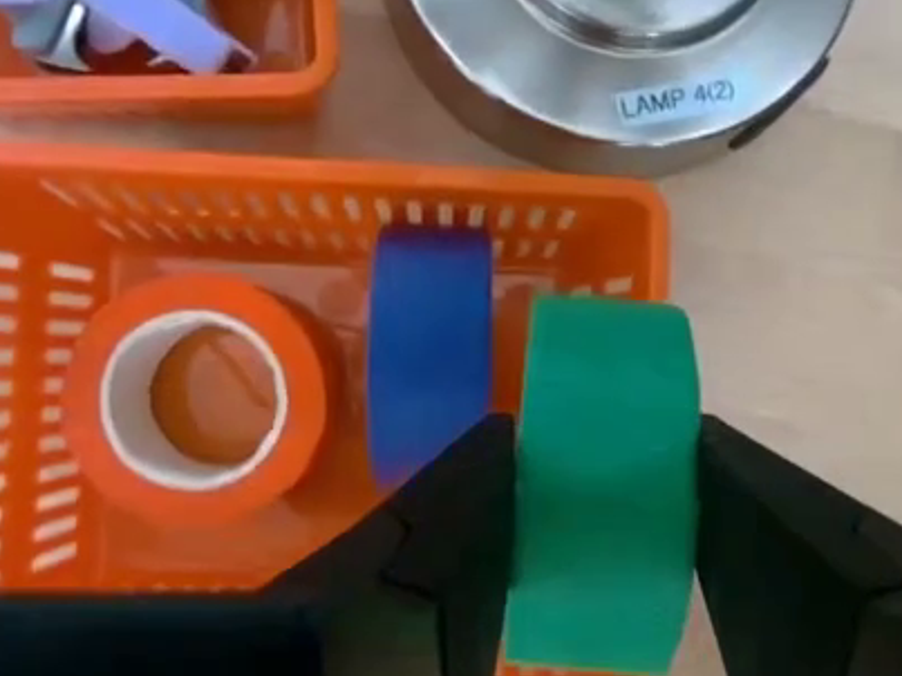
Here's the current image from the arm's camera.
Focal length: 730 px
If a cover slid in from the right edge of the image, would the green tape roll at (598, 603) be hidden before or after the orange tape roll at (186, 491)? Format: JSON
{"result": "before"}
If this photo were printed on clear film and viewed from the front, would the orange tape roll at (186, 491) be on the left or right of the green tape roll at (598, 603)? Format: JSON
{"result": "left"}
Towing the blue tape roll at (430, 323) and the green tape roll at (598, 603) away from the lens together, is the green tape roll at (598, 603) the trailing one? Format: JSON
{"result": "yes"}
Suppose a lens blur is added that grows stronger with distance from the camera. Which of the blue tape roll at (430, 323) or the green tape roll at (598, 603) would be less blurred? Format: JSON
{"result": "the green tape roll"}
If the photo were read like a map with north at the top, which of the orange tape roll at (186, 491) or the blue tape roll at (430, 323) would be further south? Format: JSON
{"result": "the orange tape roll"}
